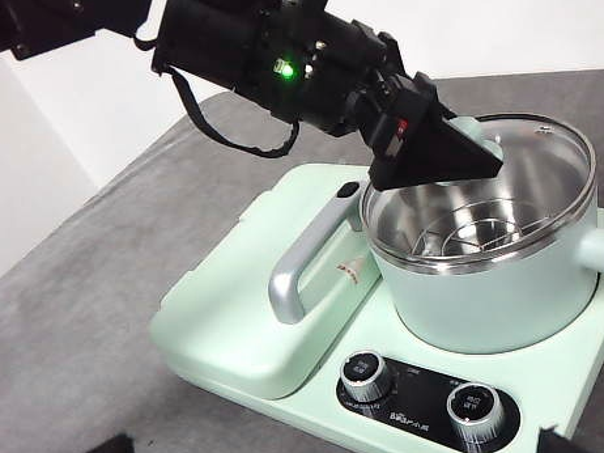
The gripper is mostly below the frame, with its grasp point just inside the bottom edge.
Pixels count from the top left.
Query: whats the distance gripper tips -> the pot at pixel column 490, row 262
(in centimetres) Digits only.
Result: 25.2
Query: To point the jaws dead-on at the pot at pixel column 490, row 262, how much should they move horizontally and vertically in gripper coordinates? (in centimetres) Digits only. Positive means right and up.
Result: [9.3, -2.9]
